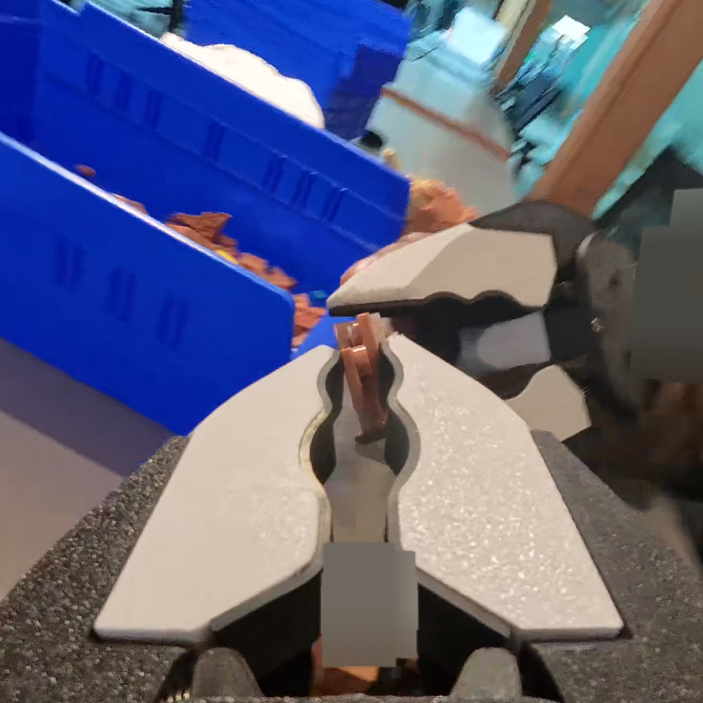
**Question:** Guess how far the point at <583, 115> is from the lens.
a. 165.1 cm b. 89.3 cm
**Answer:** a

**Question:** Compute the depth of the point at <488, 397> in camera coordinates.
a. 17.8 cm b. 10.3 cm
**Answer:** b

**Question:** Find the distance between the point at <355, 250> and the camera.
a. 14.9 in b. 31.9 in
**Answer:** a

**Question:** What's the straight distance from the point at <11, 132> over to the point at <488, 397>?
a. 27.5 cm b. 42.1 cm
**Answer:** b

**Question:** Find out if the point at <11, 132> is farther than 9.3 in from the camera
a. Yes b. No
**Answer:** a

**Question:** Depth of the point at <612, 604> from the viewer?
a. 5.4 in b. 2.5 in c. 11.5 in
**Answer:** b

